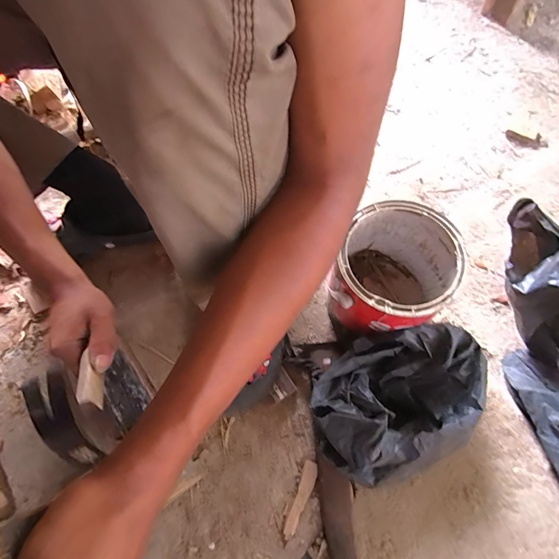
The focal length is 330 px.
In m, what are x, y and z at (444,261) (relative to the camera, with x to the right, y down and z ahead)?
(0.220, -0.025, 0.445)

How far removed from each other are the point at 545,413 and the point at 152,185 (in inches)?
20.82

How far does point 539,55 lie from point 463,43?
166mm

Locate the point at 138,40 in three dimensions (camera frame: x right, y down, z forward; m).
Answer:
(-0.048, -0.082, 0.114)

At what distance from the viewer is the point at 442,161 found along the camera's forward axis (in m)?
0.674

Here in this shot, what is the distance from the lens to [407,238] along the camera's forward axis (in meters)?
0.486

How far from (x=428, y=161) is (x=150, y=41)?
2.215 feet

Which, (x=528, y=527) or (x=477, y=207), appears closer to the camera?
(x=528, y=527)

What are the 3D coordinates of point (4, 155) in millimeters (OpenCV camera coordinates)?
(-313, -141, 380)

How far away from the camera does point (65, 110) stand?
2.456 feet

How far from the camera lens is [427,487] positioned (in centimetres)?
43.5

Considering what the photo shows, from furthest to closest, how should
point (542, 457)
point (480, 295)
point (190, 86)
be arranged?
1. point (480, 295)
2. point (542, 457)
3. point (190, 86)

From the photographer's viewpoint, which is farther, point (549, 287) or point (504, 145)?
point (504, 145)

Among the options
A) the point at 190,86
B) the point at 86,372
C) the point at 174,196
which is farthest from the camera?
the point at 86,372

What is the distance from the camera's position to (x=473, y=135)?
2.238 feet

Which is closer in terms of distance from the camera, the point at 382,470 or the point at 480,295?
the point at 382,470

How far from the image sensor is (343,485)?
42.4 cm

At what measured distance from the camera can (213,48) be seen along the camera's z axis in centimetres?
12.5

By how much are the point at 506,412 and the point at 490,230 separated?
0.314 m

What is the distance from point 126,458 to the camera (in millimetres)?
198

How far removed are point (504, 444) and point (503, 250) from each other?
0.314 m

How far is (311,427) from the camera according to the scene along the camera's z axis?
0.471 m

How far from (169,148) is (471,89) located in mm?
838
